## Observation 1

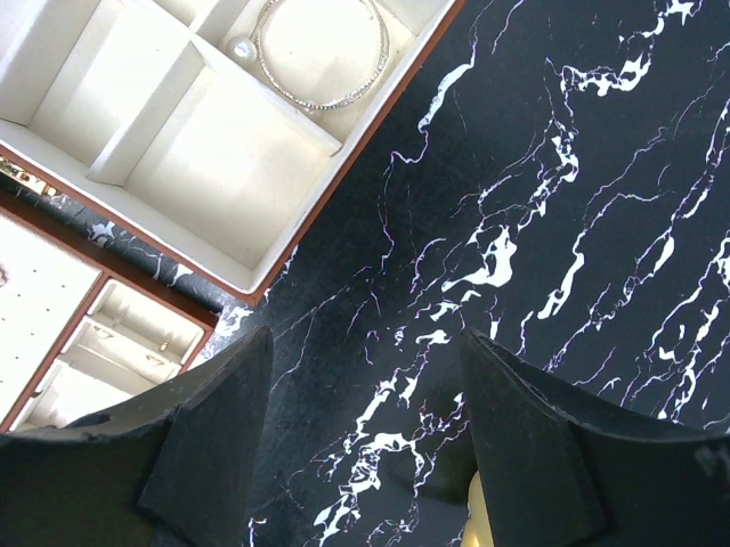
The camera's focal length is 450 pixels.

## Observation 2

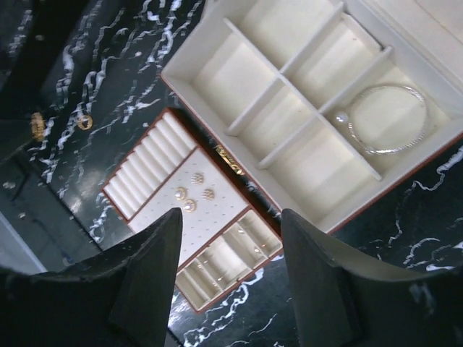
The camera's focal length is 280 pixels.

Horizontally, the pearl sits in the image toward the right.
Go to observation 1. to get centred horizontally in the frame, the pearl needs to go right.
